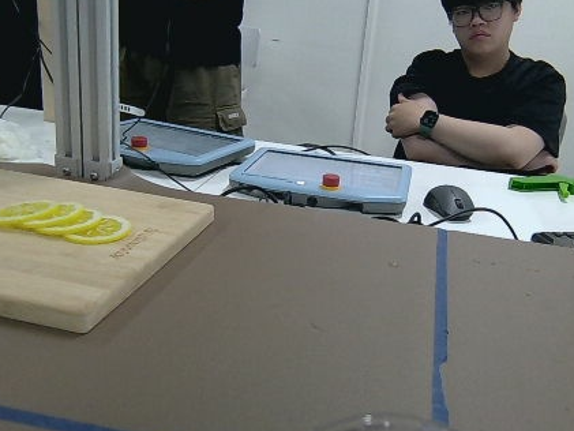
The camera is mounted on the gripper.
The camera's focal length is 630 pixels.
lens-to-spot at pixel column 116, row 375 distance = 39.1 cm.
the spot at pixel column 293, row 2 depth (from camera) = 247.3 cm.
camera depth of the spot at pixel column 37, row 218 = 54.4 cm.
